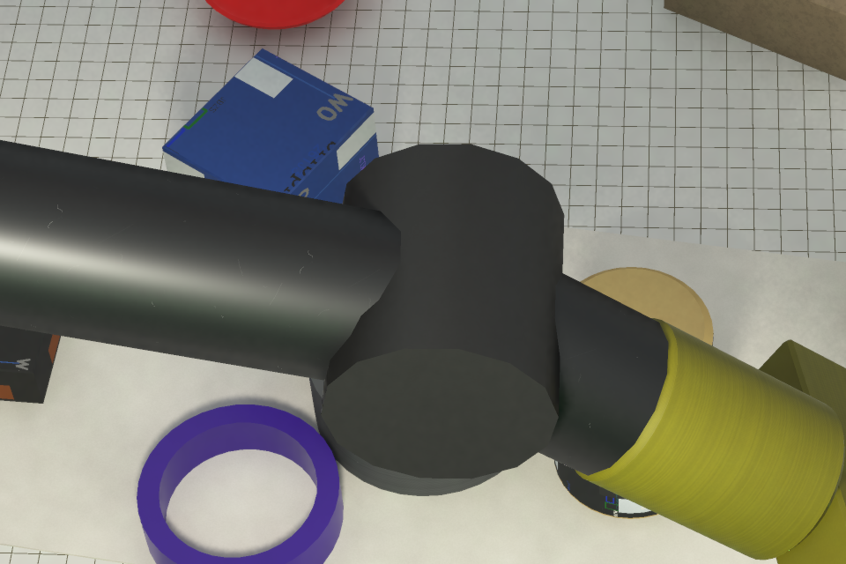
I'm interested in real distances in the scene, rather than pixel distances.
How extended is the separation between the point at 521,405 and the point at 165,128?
0.622 m

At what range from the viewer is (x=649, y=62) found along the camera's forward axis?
1391mm

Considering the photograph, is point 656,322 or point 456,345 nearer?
point 456,345

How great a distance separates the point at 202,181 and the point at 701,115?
24.05 inches

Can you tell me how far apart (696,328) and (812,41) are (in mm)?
280

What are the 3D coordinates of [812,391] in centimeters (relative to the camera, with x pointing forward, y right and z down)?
(90.8, 14.0, 3.9)

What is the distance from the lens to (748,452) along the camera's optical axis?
84.5 cm

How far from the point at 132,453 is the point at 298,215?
1.579ft

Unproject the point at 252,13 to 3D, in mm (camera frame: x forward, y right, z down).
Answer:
(1424, -96, -151)

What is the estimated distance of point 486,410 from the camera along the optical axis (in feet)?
2.626

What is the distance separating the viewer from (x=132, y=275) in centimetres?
77.6

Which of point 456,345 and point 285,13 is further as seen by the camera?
point 285,13

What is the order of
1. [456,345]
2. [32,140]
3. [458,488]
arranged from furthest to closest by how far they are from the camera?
[32,140] → [458,488] → [456,345]

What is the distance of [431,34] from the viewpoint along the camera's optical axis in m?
1.413

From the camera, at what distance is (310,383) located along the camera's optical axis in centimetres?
122.8

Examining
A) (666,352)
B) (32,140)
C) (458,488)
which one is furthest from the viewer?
(32,140)

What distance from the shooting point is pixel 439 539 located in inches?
47.83

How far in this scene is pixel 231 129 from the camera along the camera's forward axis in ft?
3.932

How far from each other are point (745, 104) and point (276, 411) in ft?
1.056

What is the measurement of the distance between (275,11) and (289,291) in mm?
657

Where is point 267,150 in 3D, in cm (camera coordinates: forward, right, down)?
(119.0, -7.3, -6.2)

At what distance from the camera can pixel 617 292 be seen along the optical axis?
1161 millimetres
